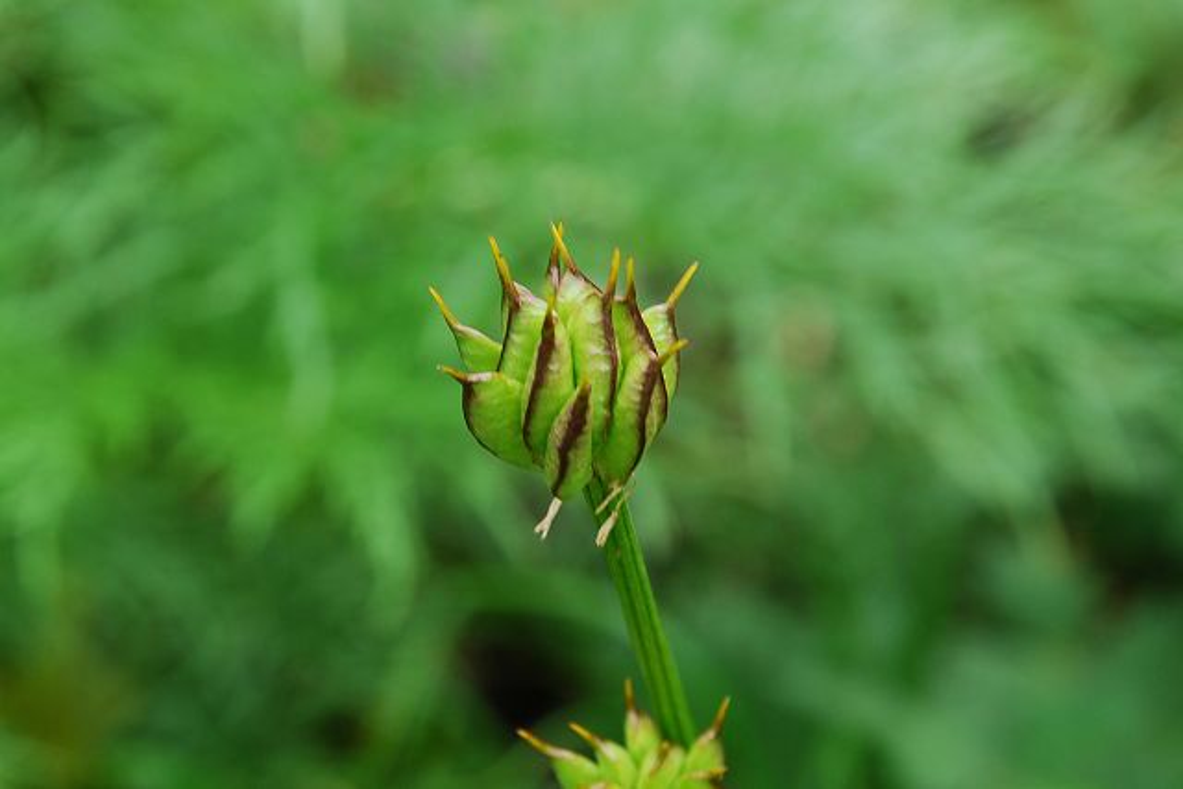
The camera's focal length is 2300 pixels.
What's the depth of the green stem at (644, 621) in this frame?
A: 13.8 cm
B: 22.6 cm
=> A
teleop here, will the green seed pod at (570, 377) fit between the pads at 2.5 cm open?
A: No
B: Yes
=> B
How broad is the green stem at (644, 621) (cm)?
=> 0.2 cm
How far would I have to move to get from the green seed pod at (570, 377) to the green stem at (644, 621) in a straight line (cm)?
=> 1.7 cm
